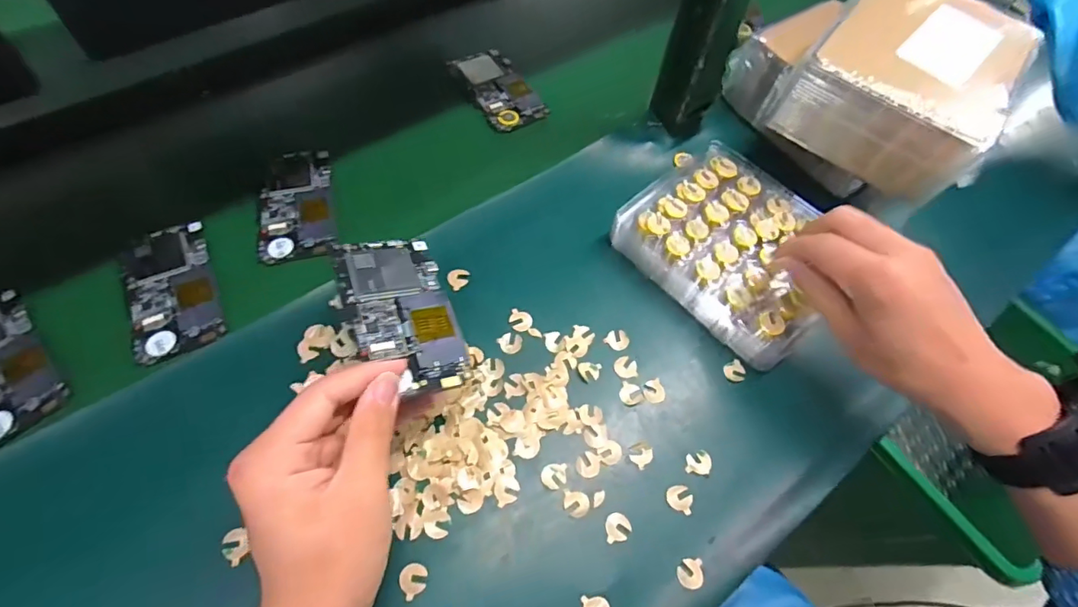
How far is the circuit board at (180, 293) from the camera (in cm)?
41.9
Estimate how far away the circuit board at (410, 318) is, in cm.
33.4
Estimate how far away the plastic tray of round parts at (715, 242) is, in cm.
44.3
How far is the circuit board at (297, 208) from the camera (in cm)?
47.3
